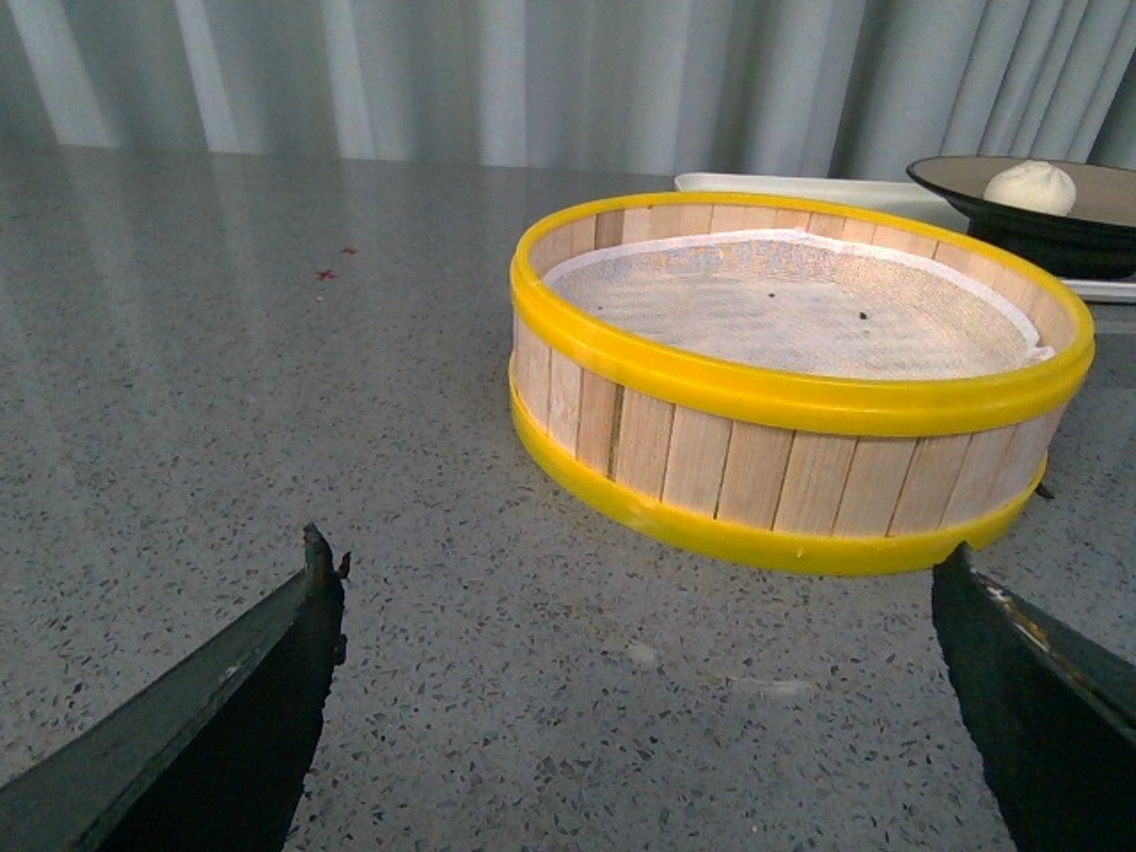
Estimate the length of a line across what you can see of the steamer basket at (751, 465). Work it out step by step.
Actual size ≈ 17.9 cm
Edge pixels: (516, 342), (1056, 425)
Apparent size = sqrt((1056 - 516)^2 + (425 - 342)^2) = 546 px
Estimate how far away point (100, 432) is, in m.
0.274
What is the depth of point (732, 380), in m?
0.195
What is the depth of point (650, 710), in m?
0.177
